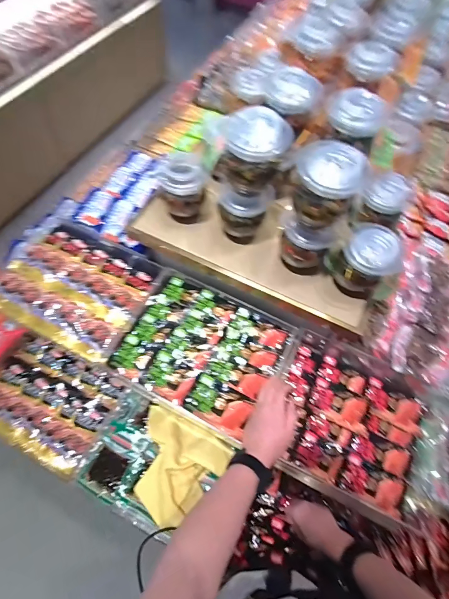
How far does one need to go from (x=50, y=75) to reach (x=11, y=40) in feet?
0.634

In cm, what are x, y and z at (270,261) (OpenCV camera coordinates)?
(8.5, -7.0, 56.6)

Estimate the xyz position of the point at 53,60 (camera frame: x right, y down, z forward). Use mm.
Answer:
(-894, -1249, 1586)

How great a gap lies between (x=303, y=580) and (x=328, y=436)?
0.223 m

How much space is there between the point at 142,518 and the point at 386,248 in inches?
26.39

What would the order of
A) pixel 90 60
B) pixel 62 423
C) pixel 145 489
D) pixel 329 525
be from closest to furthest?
1. pixel 329 525
2. pixel 145 489
3. pixel 62 423
4. pixel 90 60

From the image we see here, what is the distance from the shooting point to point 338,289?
539 millimetres

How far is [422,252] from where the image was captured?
0.664 m

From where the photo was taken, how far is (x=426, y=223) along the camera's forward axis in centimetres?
73.8

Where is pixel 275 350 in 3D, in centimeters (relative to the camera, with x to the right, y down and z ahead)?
(9.9, 9.8, 58.8)

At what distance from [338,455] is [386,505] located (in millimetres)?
111

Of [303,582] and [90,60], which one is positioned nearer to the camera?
[303,582]

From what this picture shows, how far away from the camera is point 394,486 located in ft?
1.740

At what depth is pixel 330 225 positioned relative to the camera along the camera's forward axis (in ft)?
1.556

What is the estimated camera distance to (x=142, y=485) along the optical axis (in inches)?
24.01

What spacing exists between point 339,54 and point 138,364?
0.688 metres

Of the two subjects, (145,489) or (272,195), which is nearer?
(272,195)

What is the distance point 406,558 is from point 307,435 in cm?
29.2

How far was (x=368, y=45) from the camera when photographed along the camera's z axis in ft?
1.708

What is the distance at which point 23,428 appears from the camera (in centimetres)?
66.0

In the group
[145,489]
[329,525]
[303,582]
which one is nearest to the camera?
[303,582]

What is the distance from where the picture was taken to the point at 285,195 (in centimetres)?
56.5

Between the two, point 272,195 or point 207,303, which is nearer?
point 272,195
